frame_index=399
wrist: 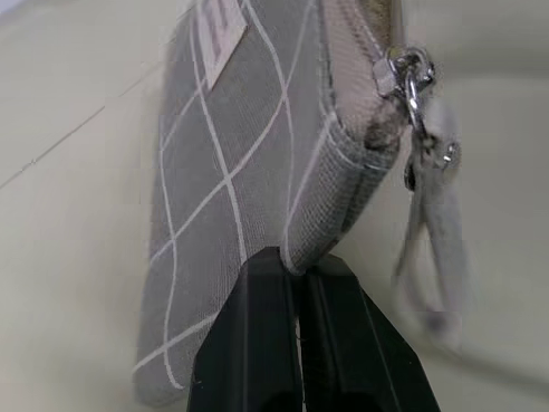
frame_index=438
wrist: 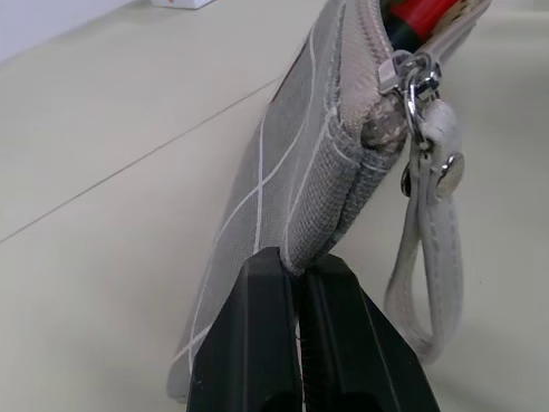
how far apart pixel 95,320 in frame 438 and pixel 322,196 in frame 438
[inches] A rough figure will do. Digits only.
5

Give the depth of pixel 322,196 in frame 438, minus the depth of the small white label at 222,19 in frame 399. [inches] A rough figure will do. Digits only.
-3

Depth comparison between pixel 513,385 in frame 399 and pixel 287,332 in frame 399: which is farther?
pixel 513,385 in frame 399

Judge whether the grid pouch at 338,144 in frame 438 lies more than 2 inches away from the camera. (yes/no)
yes

